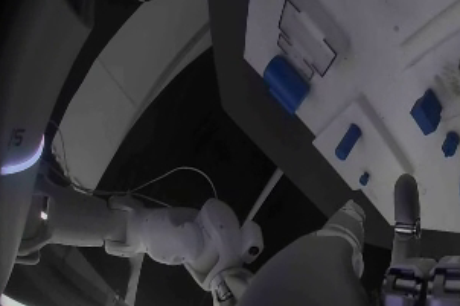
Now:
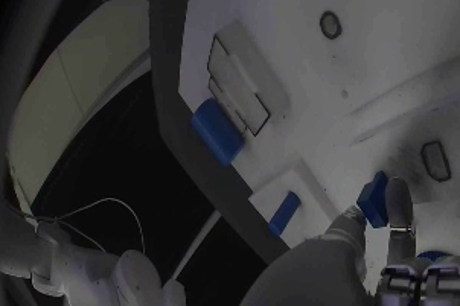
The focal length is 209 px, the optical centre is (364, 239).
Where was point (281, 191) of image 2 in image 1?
[343, 125]
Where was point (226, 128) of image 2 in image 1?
[292, 77]
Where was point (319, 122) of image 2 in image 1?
[376, 57]
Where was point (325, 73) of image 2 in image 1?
[379, 15]
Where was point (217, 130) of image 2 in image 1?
[285, 79]
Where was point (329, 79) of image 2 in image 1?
[383, 19]
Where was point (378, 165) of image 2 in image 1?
[426, 83]
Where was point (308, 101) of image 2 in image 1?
[366, 41]
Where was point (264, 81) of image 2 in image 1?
[328, 29]
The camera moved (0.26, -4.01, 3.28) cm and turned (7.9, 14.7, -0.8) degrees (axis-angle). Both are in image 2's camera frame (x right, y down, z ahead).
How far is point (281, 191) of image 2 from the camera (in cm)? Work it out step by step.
In image 1: (343, 125)
Lens distortion: too large to triangulate
Depth by eye ≈ 21.4 cm
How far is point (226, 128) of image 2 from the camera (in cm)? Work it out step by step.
In image 1: (292, 77)
Lens distortion: too large to triangulate
Depth by eye ≈ 18.1 cm
